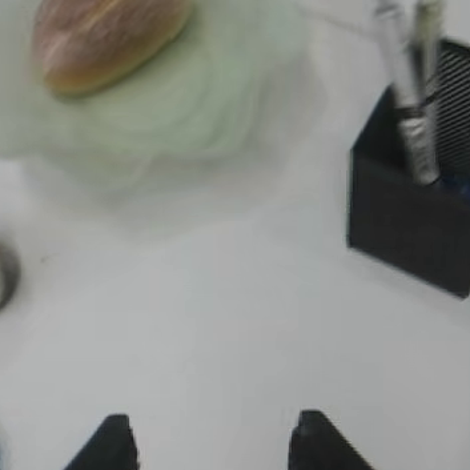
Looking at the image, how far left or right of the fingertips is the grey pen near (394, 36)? Right: 0.078 m
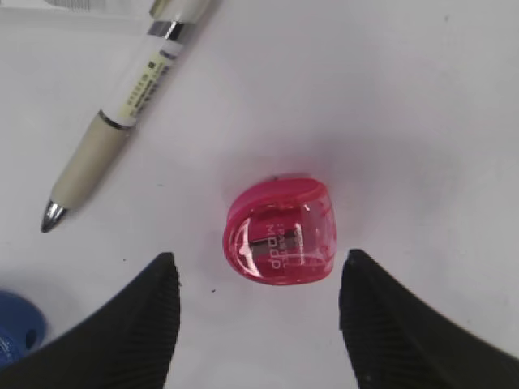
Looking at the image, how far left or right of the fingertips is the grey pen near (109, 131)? Left: 0.049 m
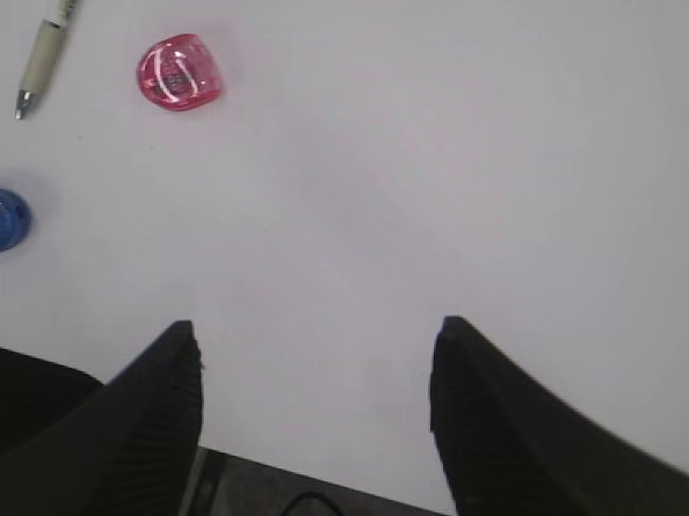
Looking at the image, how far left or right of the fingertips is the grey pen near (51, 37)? Left: 0.136 m
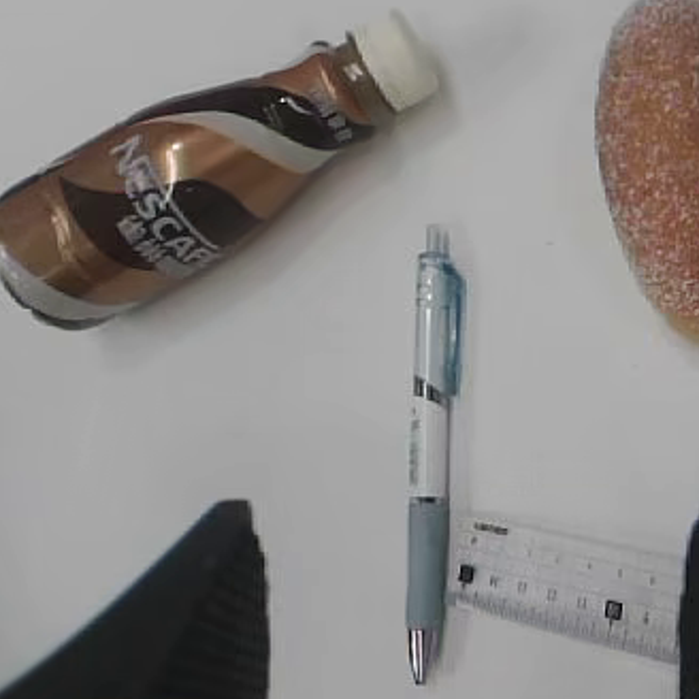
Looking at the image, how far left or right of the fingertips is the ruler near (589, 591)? Right: 0.039 m
